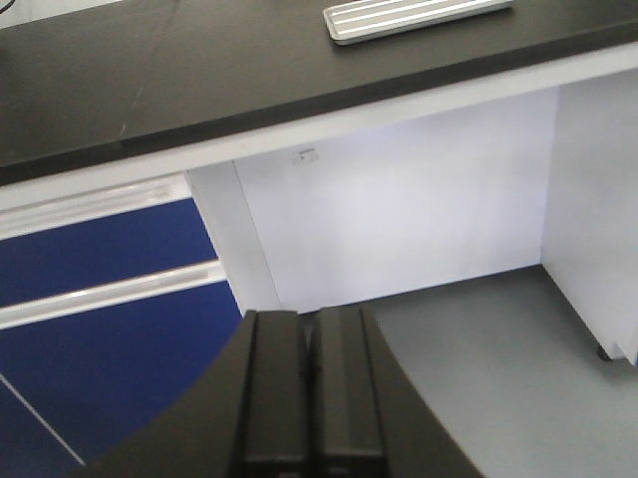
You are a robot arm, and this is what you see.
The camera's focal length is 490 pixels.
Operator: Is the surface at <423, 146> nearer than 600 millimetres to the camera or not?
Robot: no
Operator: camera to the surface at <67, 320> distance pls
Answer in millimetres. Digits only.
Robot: 700
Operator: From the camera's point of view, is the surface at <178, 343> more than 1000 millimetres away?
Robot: no
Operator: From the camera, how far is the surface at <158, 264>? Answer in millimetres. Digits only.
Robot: 672
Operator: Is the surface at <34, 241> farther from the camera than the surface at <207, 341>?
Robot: no
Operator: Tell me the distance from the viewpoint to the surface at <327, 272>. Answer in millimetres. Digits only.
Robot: 1184
